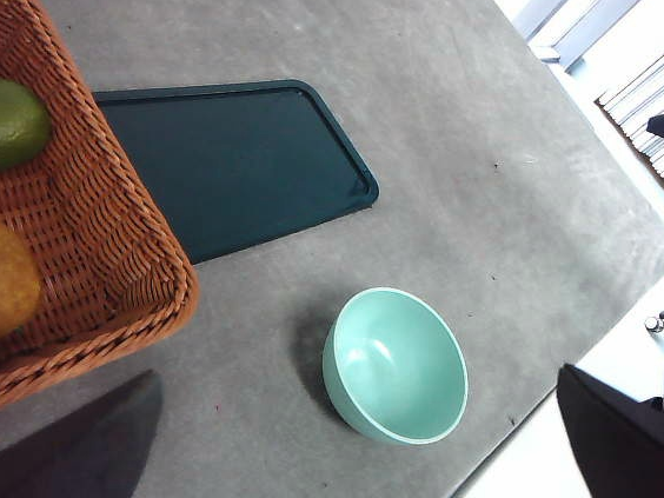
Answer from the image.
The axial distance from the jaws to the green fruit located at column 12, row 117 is 9 inches.
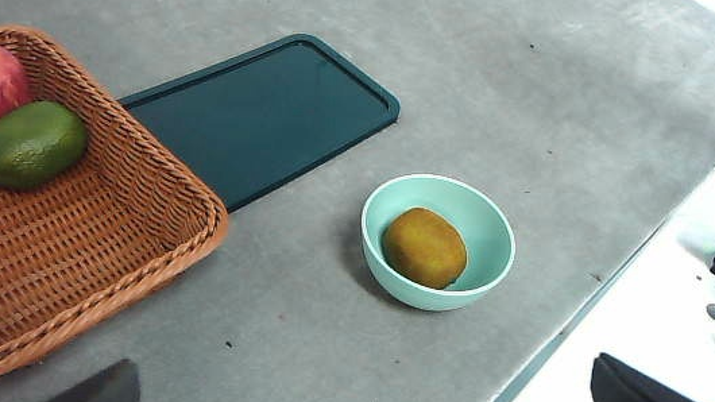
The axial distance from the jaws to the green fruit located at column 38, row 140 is 13 inches.
